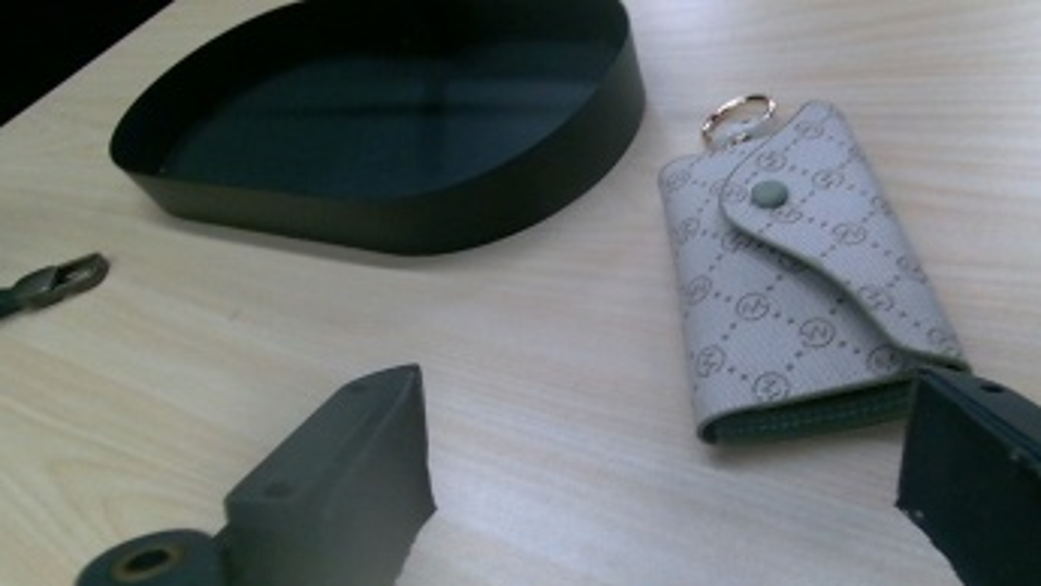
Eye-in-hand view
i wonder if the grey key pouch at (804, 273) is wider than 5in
no

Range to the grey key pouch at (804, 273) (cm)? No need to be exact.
17

